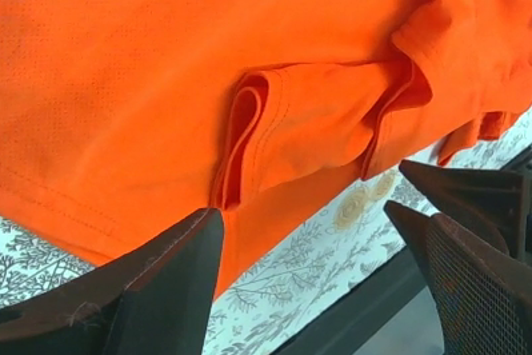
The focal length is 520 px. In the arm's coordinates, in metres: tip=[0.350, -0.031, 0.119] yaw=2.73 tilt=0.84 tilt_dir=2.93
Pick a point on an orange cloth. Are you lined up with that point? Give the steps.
Orange cloth: pixel (230, 22)
Spot straight below the gripper: (128, 89)
Gap right in the picture ≈ 0.051 m
Gap up in the picture ≈ 0.009 m
Picture right, in the arm's axes = (cos(yaw), sin(yaw)) = (cos(2.73), sin(2.73)) = (-0.916, 0.400)
Picture up, in the arm's axes = (-sin(yaw), cos(yaw)) = (-0.400, -0.916)
Move = gap right × picture right + gap up × picture up = 0.051 × (-0.916, 0.400) + 0.009 × (-0.400, -0.916) = (-0.050, 0.012) m
Goal = tip + move = (0.350, -0.031) + (-0.050, 0.012) = (0.300, -0.019) m
Length of the move = √((-0.050)² + 0.012²) = 0.051 m
Lined up (within 0.02 m)? 0.051 ≥ 0.02, so no
